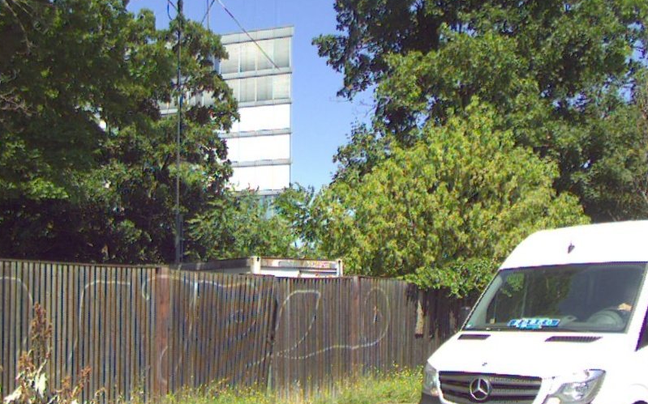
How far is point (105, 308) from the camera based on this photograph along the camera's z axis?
10.2m

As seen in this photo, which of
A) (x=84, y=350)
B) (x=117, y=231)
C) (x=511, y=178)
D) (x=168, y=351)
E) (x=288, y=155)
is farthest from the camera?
(x=288, y=155)

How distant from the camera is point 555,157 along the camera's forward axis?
25975 millimetres

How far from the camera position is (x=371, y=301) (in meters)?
14.1

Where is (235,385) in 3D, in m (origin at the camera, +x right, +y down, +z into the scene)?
(-1.29, 2.60, 11.56)

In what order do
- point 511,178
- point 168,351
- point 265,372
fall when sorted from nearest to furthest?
1. point 168,351
2. point 265,372
3. point 511,178

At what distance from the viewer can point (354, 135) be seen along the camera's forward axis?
2680cm

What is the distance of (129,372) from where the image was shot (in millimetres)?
10346

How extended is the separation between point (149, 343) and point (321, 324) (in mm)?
3362

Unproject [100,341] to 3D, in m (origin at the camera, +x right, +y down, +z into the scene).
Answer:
(-2.95, 1.76, 10.16)

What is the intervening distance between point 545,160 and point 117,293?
13766 mm

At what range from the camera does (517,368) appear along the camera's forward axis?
26.6 ft

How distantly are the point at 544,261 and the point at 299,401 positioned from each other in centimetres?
442

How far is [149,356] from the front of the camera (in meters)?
10.7

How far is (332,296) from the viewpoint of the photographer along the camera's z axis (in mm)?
13331

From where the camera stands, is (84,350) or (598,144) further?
(598,144)

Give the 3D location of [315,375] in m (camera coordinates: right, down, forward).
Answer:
(-0.15, 2.70, 12.89)

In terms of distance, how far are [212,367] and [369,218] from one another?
10988 millimetres

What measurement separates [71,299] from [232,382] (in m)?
2.79

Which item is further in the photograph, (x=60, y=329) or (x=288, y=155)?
(x=288, y=155)

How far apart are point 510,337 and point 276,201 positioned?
2134 cm

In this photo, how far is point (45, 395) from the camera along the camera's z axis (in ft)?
29.1

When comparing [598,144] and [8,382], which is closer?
[8,382]
